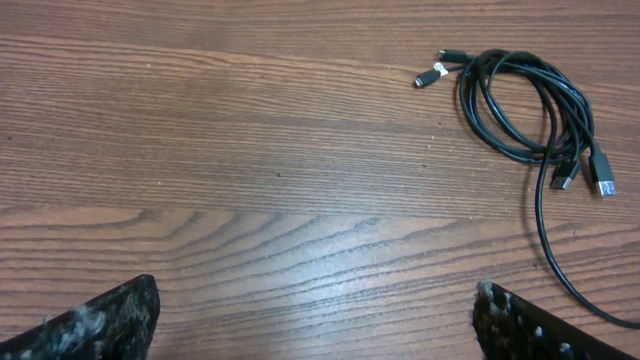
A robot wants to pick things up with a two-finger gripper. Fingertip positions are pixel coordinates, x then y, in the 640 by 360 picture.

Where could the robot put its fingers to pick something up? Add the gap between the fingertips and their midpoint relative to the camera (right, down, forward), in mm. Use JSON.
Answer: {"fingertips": [[531, 104], [596, 120]], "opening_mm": 71, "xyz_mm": [251, -70, 332]}

